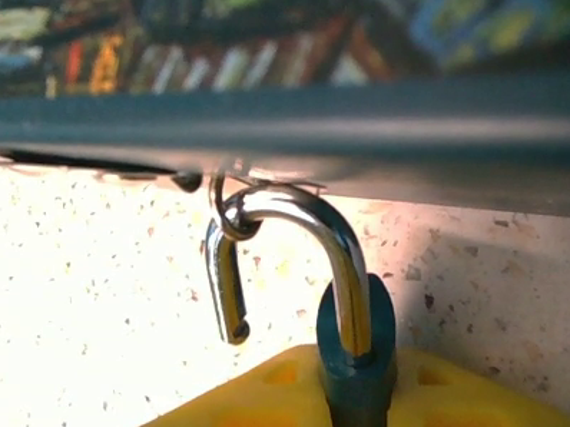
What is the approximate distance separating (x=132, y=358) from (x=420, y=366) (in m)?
0.09

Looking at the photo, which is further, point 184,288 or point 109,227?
point 109,227

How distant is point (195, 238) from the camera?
0.14 metres

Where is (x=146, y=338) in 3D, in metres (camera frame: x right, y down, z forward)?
(-0.034, 0.032, 0.150)

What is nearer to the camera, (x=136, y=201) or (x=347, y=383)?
(x=347, y=383)

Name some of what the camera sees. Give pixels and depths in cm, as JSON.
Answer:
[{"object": "padlock", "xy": [363, 389], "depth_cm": 7.4}, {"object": "silver shackle", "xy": [312, 219], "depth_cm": 6.9}]

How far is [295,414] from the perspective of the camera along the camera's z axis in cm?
7.3

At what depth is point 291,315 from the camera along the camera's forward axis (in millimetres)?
121

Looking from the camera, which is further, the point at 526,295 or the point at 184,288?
the point at 184,288

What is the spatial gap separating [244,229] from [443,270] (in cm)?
4.2

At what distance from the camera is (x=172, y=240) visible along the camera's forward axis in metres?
0.15

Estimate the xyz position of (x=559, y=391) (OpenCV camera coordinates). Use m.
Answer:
(0.043, 0.028, 0.085)

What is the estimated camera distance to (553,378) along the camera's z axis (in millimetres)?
86

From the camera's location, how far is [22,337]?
7.44 inches

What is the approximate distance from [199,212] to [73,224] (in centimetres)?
5.4

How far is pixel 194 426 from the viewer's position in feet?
0.23

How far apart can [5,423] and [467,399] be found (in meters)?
0.17

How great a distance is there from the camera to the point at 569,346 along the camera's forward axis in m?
0.09
